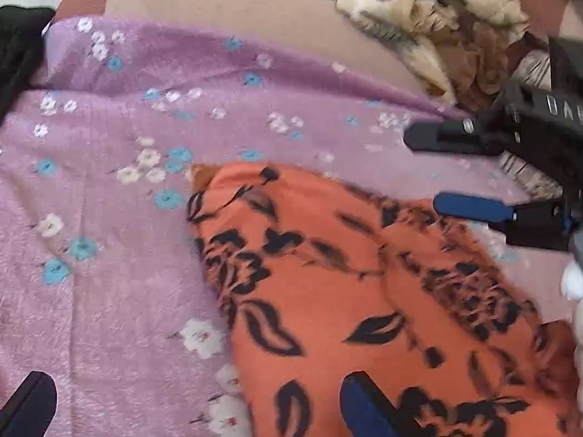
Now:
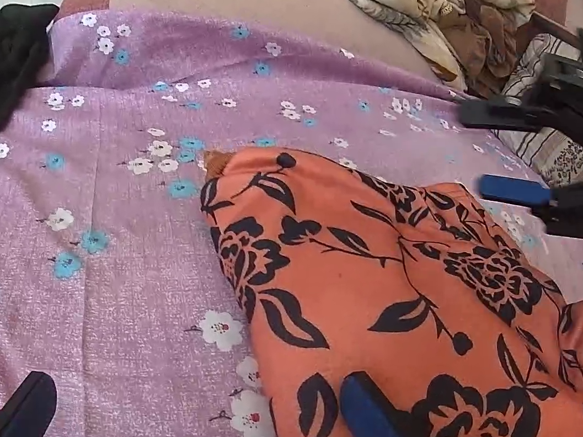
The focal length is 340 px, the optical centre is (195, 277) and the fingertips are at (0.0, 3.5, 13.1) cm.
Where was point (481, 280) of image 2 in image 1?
[458, 300]
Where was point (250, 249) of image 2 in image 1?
[233, 261]
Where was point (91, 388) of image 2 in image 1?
[78, 390]
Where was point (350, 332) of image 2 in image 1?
[327, 343]
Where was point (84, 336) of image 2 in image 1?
[71, 340]
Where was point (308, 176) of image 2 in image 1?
[292, 189]
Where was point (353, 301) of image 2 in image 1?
[331, 313]
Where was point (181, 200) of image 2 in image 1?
[167, 210]
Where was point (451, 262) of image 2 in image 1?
[429, 280]
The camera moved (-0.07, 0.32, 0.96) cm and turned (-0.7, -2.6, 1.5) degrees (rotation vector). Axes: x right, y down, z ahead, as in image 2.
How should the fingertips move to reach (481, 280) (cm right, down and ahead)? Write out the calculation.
Match in image 1: (458, 300)
Lens distortion: too large to triangulate
Depth by eye ~ 13.9 cm
Right of the camera ~ 15.9 cm
Down from the camera ~ 0.1 cm
From the fingertips = (right, down, depth) - fingertips = (15.9, 0.1, 13.9) - (0.0, 3.5, 13.1) = (15.9, -3.4, 0.8) cm
Between the fingers? no
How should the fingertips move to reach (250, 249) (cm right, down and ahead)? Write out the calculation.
Match in image 1: (233, 261)
Lens distortion: small
With the camera's turn undone = (233, 261) rotated by (0.7, 2.6, -1.5) degrees = (248, 256)
Disparity in y = 256 - 249 = 7 px, too small to triangulate
Depth by eye ~ 16.7 cm
Right of the camera = (x - centre x) * depth / focal length = (250 - 195) * 16.7 / 340 = 2.7 cm
Down from the camera = (y - centre y) * depth / focal length = (249 - 277) * 16.7 / 340 = -1.4 cm
From the fingertips = (right, down, depth) - fingertips = (2.7, -1.4, 16.7) - (0.0, 3.5, 13.1) = (2.7, -4.9, 3.6) cm
Between the fingers? no
